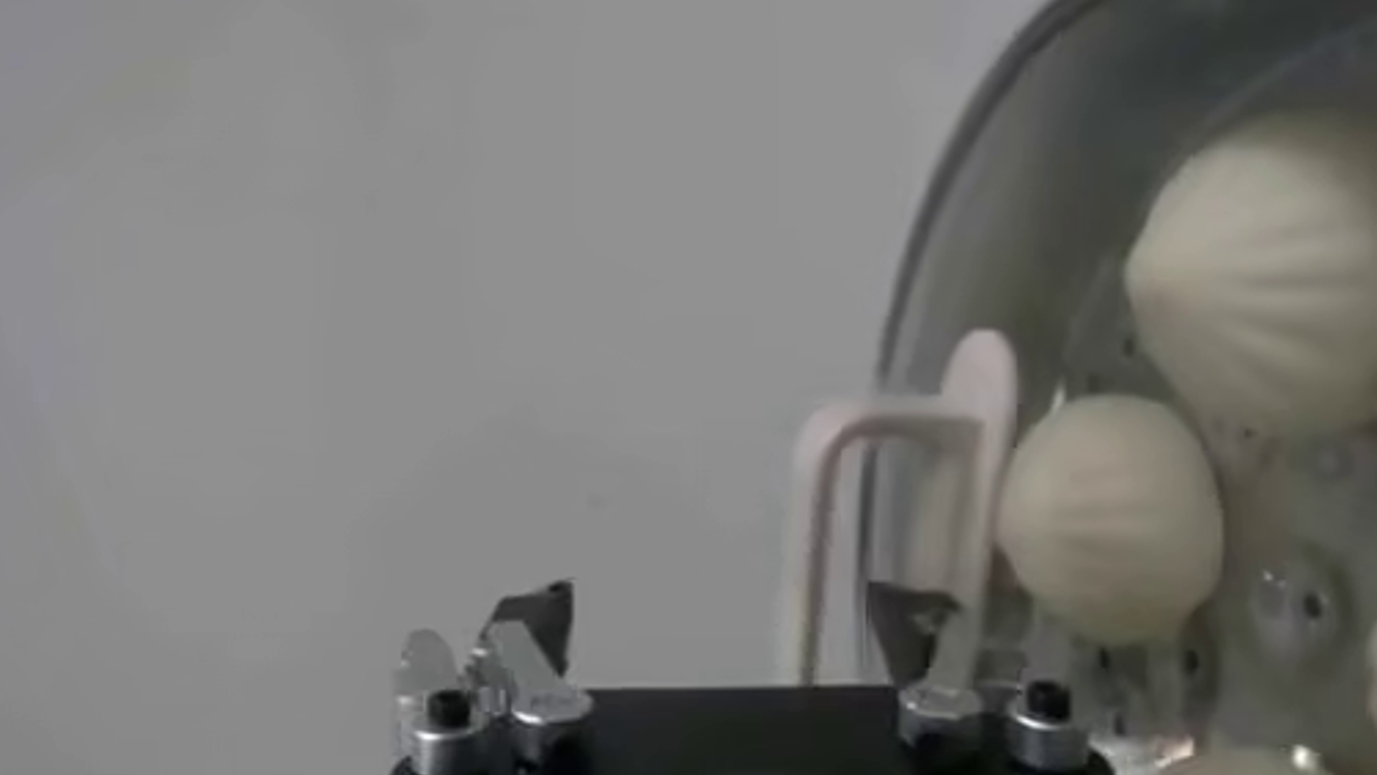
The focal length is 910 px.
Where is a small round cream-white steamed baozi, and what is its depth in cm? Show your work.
Location: (1109, 520)
Edge pixels: (1110, 397), (1110, 644)
Apparent size = 644 - 397 = 247 px
Actual size ≈ 7.5 cm
Depth = focal length · actual size / apparent size = 910 · 7.5 / 247 = 27.6 cm
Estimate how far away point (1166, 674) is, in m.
0.277
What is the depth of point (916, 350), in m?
0.336
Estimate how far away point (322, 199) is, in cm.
50.4
